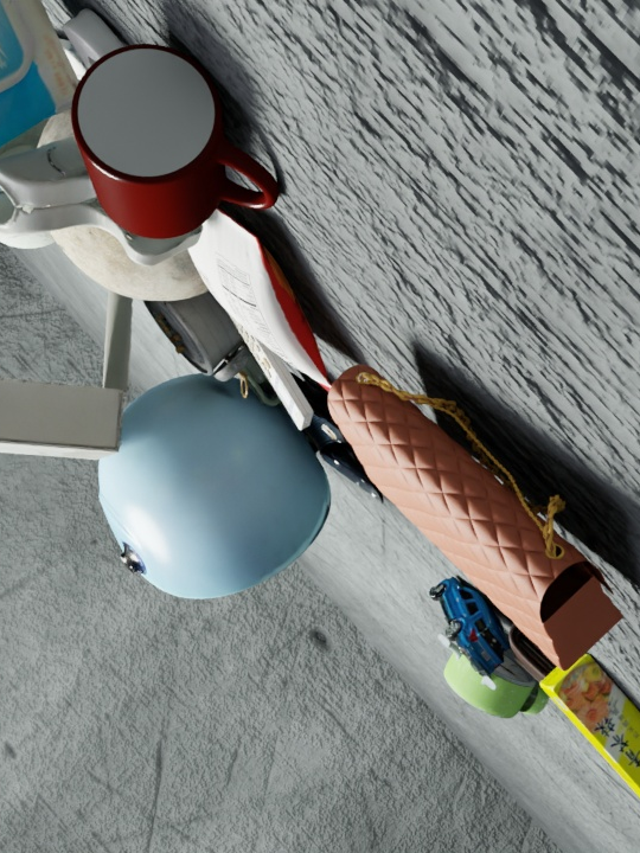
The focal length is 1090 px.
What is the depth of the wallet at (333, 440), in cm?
89.1
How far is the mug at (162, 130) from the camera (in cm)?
56.8
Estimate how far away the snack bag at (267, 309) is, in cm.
71.8
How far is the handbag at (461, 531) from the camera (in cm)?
59.3
